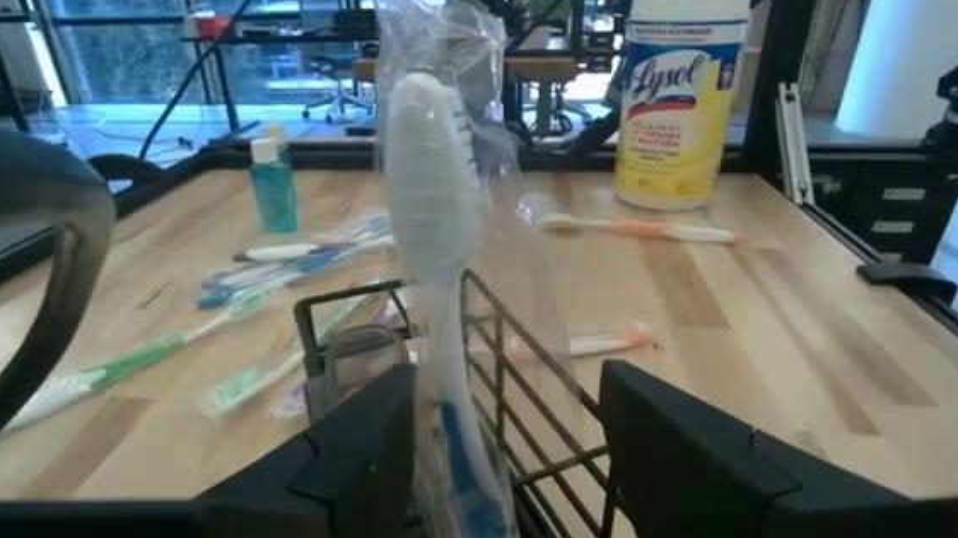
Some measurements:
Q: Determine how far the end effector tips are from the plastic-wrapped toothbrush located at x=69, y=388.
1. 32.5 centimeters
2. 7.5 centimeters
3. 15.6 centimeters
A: 1
